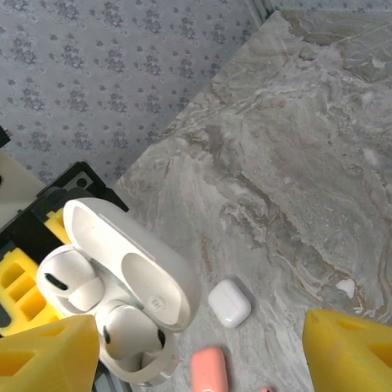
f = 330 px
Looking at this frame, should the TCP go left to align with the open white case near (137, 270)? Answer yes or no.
yes
